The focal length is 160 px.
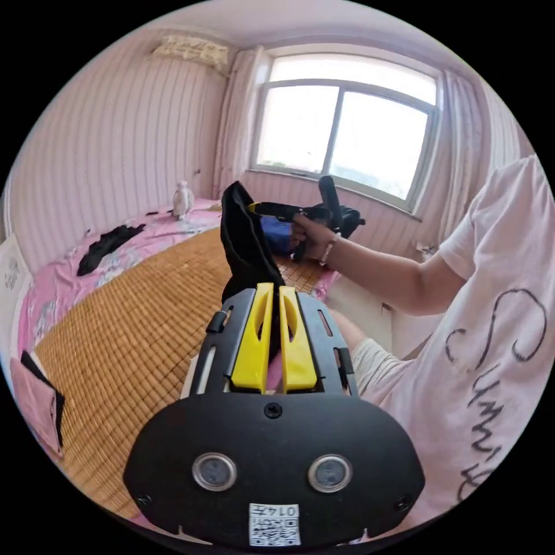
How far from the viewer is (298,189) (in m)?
2.207

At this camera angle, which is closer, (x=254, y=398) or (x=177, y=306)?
(x=254, y=398)

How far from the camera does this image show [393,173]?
5.152 feet

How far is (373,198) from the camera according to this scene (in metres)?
1.730

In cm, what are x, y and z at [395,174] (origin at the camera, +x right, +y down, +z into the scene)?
(157.4, -147.1, 156.4)

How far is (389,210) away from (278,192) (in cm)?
165.4

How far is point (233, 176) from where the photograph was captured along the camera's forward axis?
93.91 inches

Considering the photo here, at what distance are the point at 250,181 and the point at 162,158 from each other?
1507mm

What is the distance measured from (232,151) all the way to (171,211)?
4.891 feet

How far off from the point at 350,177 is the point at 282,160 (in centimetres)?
110.8

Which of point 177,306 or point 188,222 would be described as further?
point 188,222

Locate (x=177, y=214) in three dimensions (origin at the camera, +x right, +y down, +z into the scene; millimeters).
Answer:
(-1158, -783, 1559)

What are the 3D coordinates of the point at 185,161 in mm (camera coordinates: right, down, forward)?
(-1496, -1963, 1919)

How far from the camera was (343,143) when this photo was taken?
1648 millimetres

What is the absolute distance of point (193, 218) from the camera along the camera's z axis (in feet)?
5.228

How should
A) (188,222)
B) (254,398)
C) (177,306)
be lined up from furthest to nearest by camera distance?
(188,222) → (177,306) → (254,398)

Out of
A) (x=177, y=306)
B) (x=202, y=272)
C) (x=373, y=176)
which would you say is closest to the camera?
(x=177, y=306)

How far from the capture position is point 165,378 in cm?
44.6

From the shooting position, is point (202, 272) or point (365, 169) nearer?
point (202, 272)

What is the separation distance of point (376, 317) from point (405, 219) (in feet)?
4.322

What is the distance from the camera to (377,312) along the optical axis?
184.5cm

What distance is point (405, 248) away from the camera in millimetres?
1773

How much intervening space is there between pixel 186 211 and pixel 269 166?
1.620 metres
